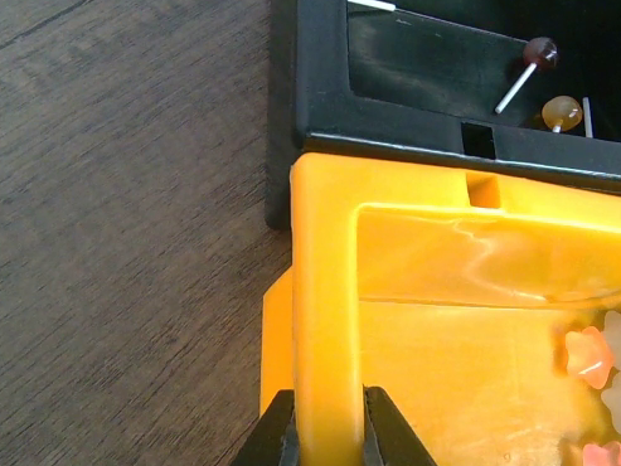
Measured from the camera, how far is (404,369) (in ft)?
0.504

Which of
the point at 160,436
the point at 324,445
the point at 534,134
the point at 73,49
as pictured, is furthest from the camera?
the point at 73,49

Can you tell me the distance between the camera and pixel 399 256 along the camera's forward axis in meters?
0.112

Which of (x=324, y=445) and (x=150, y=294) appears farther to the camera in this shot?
(x=150, y=294)

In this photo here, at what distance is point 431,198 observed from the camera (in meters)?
0.088

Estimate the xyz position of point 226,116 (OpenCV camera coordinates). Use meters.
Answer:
(-0.028, -0.039, 0.167)

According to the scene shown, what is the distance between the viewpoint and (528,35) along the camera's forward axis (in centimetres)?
21.8

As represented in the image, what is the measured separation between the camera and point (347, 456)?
76 millimetres

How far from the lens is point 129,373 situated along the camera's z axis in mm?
136

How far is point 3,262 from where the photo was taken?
0.443ft

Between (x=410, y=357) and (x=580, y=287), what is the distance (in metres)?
0.058

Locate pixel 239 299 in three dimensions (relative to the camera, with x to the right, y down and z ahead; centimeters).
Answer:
(-2.1, 2.0, 15.0)

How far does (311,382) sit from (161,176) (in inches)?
3.93

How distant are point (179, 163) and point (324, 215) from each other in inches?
3.57

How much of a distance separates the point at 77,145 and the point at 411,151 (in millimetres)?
108

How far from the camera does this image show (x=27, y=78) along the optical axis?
0.152m

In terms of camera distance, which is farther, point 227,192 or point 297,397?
point 227,192

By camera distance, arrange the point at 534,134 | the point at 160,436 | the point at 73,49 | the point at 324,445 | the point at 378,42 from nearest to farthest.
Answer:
1. the point at 324,445
2. the point at 534,134
3. the point at 160,436
4. the point at 73,49
5. the point at 378,42

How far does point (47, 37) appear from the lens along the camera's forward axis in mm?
158

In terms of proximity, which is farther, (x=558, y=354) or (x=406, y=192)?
(x=558, y=354)

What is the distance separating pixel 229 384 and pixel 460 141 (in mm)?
93

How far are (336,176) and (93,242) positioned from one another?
9.0 centimetres

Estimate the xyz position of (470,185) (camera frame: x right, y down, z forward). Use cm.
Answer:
(3.1, -0.9, 9.5)
